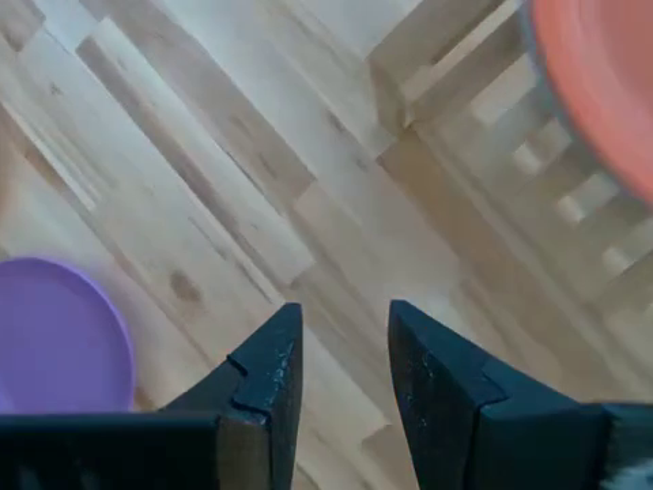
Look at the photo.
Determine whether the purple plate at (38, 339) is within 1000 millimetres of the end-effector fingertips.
yes
